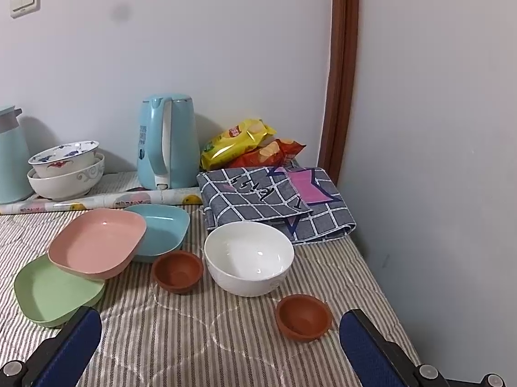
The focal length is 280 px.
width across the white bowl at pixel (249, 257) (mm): 119
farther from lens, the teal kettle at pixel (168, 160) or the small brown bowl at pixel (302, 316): teal kettle
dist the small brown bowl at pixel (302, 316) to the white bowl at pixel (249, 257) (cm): 12.3
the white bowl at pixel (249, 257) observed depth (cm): 41.8
